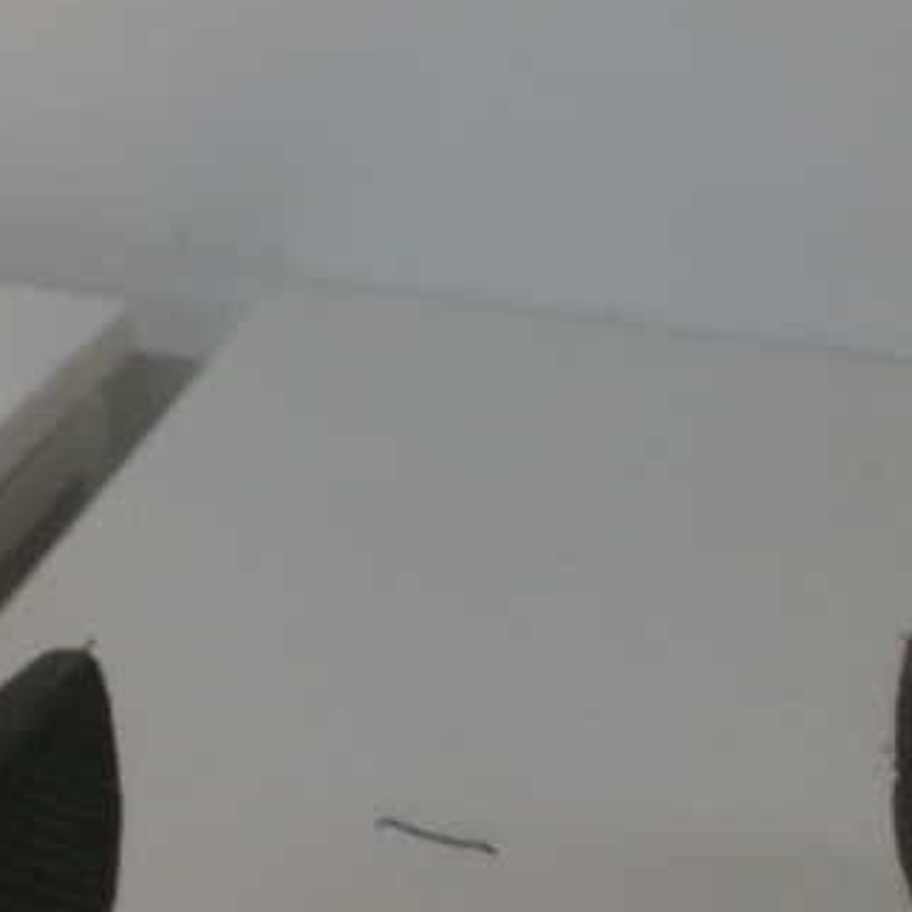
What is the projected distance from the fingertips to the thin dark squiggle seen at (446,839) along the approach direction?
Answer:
About 175mm
